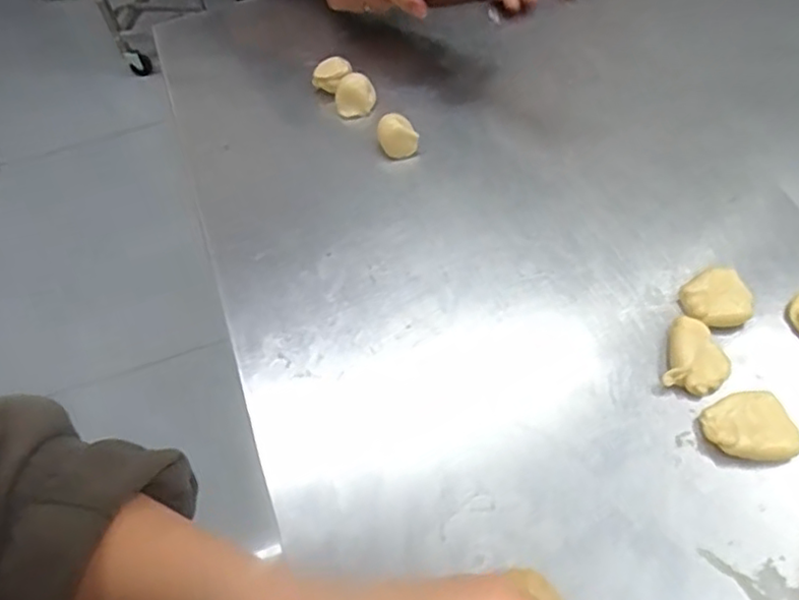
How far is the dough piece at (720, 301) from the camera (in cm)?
45.4
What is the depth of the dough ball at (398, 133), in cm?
57.0
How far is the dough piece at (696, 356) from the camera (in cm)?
43.0
